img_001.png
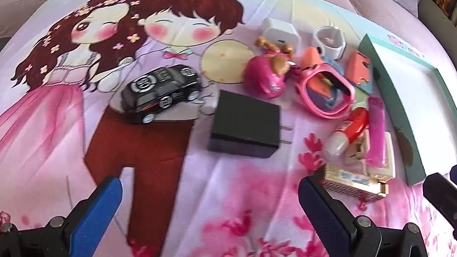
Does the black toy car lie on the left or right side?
Left.
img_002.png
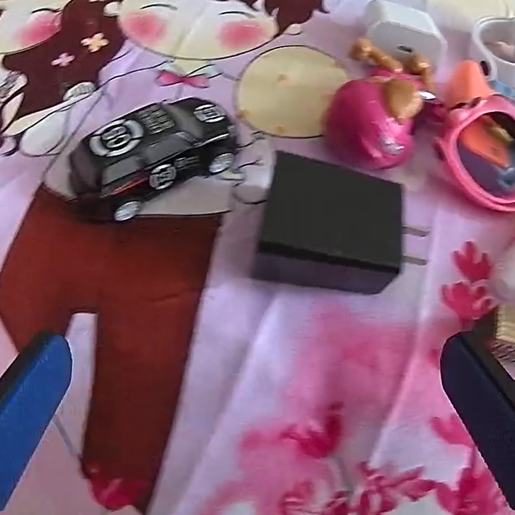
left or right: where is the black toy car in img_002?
Left.
